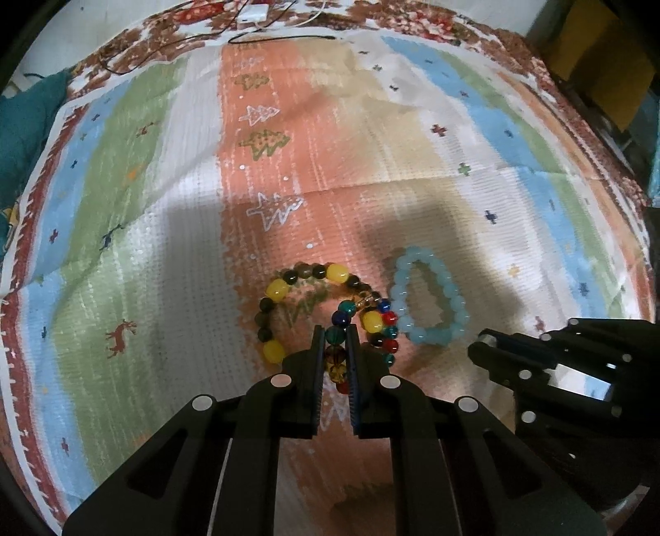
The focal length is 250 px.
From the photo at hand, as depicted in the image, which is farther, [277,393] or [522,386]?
[522,386]

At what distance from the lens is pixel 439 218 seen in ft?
0.644

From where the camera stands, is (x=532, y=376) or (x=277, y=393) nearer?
(x=277, y=393)

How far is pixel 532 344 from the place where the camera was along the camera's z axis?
0.371 ft

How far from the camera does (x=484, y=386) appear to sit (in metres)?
0.152

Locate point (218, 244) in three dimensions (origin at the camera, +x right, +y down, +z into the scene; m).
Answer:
(-0.082, -0.020, 0.165)

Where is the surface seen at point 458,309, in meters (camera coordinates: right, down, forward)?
(0.092, 0.027, 0.170)

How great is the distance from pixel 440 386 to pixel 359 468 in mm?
77

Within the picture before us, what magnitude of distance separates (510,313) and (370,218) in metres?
0.143

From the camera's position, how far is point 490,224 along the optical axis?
0.666ft

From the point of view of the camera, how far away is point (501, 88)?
0.366m

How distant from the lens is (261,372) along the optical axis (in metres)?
0.141

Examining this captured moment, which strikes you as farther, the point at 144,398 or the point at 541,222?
the point at 541,222

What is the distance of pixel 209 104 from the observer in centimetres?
21.7

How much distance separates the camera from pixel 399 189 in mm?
201

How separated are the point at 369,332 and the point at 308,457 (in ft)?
0.296

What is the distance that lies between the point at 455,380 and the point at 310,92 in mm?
319

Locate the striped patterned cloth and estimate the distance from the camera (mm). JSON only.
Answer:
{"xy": [288, 164], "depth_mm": 195}

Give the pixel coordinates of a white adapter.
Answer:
[256, 16]

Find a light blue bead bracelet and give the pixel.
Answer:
(429, 305)
